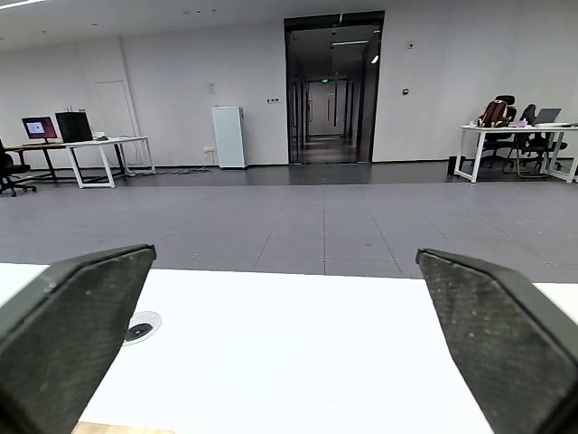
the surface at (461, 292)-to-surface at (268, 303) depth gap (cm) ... 26
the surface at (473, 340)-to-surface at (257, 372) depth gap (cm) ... 17
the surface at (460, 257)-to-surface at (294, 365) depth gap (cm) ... 17
